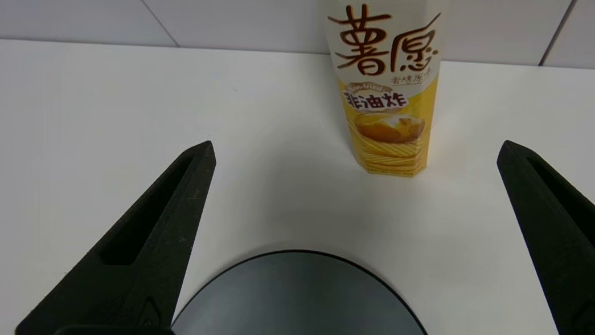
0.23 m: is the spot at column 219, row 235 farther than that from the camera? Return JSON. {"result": true}
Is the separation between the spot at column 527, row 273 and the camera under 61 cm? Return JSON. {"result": true}
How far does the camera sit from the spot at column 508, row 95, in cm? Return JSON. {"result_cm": 34.0}
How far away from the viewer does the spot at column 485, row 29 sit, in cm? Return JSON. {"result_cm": 31.4}
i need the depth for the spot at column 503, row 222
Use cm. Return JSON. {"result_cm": 29.4}
